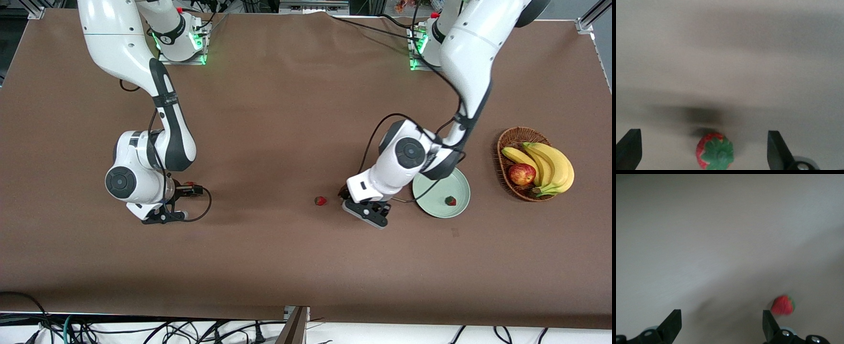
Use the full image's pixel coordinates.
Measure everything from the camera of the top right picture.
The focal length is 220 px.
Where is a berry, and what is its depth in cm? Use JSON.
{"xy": [714, 152], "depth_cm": 17.4}
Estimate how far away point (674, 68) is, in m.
0.18
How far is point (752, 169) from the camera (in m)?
0.21
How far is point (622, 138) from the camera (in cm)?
13.3
